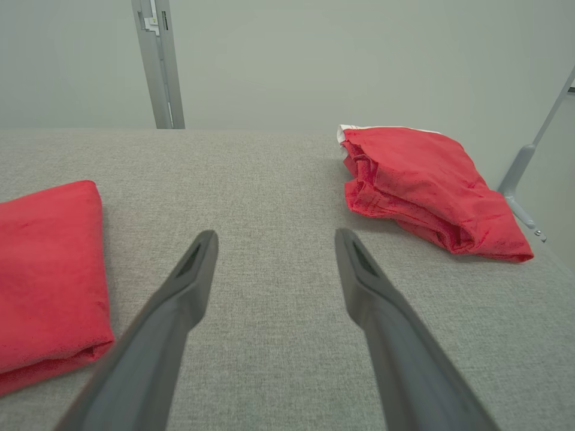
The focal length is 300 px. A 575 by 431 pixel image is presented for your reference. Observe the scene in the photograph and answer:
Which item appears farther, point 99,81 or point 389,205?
point 99,81

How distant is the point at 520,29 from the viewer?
2.220 feet

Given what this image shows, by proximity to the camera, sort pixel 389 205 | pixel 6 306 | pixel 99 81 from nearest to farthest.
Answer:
pixel 6 306
pixel 389 205
pixel 99 81

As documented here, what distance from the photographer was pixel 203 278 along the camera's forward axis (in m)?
0.088

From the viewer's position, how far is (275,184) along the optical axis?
0.317 m

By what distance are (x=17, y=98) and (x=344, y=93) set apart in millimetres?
762

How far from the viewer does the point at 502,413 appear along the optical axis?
175 millimetres

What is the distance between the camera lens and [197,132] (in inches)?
15.97

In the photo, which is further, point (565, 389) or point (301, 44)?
point (301, 44)

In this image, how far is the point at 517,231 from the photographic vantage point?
0.267m

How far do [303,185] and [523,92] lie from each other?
31.87 inches

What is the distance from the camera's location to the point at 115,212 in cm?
25.3

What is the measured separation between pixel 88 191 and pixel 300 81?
566mm

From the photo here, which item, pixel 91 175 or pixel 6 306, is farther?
pixel 91 175

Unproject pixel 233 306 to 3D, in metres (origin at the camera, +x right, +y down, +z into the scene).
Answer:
(-0.037, 0.062, 0.199)

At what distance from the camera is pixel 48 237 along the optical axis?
0.649 ft

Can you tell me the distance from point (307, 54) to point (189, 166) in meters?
0.465

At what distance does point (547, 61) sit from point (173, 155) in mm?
921

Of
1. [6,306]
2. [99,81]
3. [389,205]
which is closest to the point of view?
[6,306]

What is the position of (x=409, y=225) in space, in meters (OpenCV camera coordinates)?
(0.110, 0.009, 0.276)

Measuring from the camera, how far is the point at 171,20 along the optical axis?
57.3 centimetres

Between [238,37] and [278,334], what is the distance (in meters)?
0.625

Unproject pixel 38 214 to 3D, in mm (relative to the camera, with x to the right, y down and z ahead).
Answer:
(-195, -1, 213)
